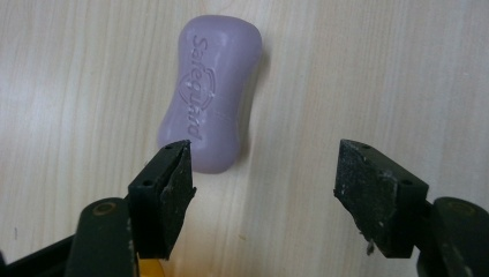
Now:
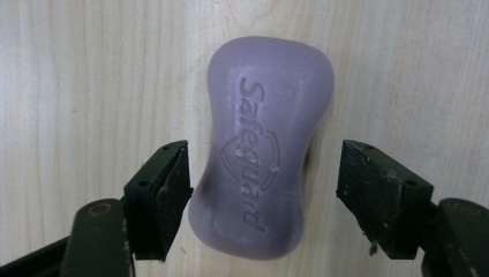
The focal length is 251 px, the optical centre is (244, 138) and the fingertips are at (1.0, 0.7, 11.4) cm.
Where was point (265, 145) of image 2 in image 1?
[206, 78]
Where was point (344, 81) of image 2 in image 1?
[278, 52]
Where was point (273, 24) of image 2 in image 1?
[231, 13]
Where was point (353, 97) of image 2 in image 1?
[284, 63]
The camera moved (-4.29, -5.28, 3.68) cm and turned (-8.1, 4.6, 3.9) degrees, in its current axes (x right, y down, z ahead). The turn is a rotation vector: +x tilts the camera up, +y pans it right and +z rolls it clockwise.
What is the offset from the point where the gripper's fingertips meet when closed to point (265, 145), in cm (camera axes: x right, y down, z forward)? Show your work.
Match in image 1: (206, 78)
Lens distortion: small
With the camera's turn undone = (206, 78) rotated by (8.1, -4.6, -3.9) degrees = (177, 41)
Disparity in y = 41 - 145 = -104 px
Pixels from centre = 41 - 138 = -97 px
Depth = (focal length * move down - pixels from centre * move ahead) / disparity = (251 * (-5.28) - (-97) * 3.68) / (-104) = (-1325.28 - (-356.96)) / (-104) = -968.32 / (-104) = 9.3 cm
Right of the camera = (x - centre x) * depth / focal length = (265 - 244) * 9.3 / 251 = 0.8 cm
Down from the camera = (y - centre y) * depth / focal length = (145 - 138) * 9.3 / 251 = 0.3 cm
From the fingertips = (right, down, depth) - fingertips = (0.8, 0.3, 9.3) - (1.0, 0.7, 11.4) = (-0.2, -0.4, -2.1) cm
If I closed now, would that point be between the fingertips? maybe
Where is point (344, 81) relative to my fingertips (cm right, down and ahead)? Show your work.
Match in image 1: (278, 52)
Lens distortion: small
With the camera's turn undone = (278, 52) rotated by (8.1, -4.6, -3.9) degrees = (252, 9)
Disparity in x = 252 - 344 = -92 px
Pixels from centre = 252 - 244 = 8 px
Depth = (focal length * move right - pixels from centre * move ahead) / disparity = (251 * (-4.29) - 8 * 3.68) / (-92) = (-1076.79 - 29.44) / (-92) = -1106.23 / (-92) = 12.0 cm
Right of the camera = (x - centre x) * depth / focal length = (344 - 244) * 12.0 / 251 = 4.8 cm
Down from the camera = (y - centre y) * depth / focal length = (81 - 138) * 12.0 / 251 = -2.7 cm
From the fingertips = (right, down, depth) - fingertips = (4.8, -2.7, 12.0) - (1.0, 0.7, 11.4) = (3.8, -3.4, 0.6) cm
If I closed now, would that point be between the fingertips? no
